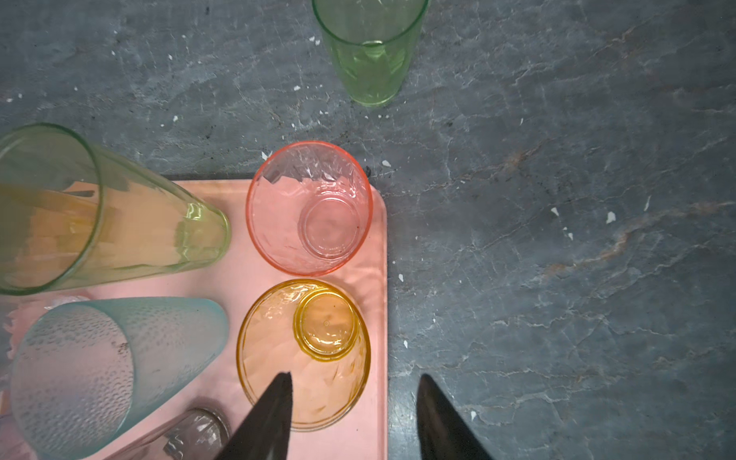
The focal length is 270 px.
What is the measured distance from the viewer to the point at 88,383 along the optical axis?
144 mm

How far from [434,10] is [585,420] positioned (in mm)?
386

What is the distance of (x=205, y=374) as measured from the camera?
250mm

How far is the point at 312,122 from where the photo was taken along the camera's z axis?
278mm

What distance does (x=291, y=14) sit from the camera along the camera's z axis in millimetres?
292

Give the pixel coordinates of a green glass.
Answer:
[371,53]

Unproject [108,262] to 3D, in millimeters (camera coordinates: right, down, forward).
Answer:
(-141, 17, 138)

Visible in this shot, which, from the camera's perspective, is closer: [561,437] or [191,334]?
[191,334]

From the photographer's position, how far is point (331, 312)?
0.252 meters

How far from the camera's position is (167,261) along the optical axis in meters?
0.187

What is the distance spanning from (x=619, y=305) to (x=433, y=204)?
179 millimetres

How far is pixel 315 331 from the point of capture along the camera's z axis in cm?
25.0

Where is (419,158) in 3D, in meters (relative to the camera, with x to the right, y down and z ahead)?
(0.049, -0.066, 0.269)

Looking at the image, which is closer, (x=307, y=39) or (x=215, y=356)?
(x=215, y=356)

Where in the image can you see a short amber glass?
(306,357)

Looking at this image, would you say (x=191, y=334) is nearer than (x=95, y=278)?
No

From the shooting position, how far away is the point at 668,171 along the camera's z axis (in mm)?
259

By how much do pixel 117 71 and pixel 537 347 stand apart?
51.4 cm

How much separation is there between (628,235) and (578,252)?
0.045 meters
